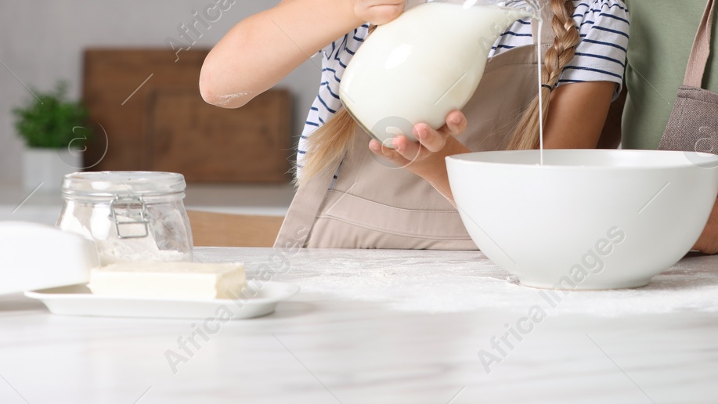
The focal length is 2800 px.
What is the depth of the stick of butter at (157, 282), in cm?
209.6
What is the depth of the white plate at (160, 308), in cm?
209.0
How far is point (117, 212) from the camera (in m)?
2.187
